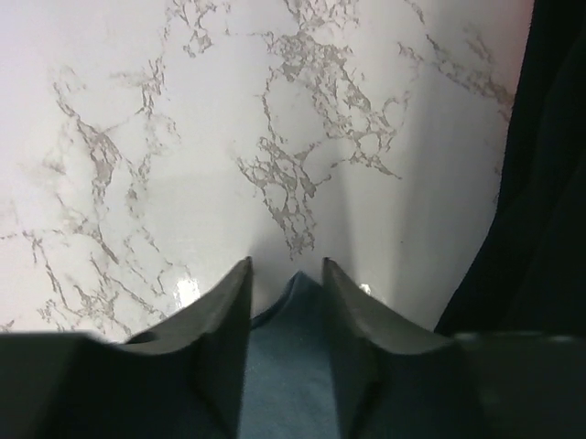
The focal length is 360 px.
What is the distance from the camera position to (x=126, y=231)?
0.512ft

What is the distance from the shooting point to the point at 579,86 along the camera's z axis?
102 mm

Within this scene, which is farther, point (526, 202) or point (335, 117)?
point (335, 117)

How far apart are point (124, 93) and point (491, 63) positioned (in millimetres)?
157

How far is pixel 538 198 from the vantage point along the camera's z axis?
104mm

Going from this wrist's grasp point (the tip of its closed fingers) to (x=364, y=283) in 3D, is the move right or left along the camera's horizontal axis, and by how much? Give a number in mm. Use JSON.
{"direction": "right", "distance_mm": 34}

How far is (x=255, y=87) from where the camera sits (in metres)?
0.152

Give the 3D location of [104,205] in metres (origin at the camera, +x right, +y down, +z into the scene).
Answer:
(-0.082, -0.007, 0.156)

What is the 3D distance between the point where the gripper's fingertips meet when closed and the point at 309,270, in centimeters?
1.1

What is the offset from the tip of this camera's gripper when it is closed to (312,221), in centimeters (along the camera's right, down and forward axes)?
(1.1, -2.0, 0.5)

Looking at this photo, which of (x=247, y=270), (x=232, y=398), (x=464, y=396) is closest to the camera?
(x=464, y=396)

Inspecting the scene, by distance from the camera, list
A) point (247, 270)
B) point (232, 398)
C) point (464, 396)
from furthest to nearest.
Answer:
point (247, 270) > point (232, 398) > point (464, 396)

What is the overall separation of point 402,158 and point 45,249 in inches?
6.36

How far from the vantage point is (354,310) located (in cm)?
9.3

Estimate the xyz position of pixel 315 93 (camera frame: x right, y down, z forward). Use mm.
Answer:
(10, -54, 152)

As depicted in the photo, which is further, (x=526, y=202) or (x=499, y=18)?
(x=499, y=18)

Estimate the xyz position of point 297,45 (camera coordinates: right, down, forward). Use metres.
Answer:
(0.002, -0.074, 0.151)

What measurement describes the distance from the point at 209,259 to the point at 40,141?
0.090m

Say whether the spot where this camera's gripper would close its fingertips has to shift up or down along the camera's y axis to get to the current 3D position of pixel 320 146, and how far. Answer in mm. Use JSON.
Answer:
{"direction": "up", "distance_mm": 52}

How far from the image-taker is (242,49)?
0.152m

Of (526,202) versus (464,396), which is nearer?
(464,396)

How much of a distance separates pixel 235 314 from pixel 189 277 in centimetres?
5.9

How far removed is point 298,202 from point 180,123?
0.061m

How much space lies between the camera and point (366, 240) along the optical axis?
0.503 ft

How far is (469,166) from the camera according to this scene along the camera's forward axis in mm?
151

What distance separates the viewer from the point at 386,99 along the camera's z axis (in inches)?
5.94

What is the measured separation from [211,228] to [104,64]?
0.085 m
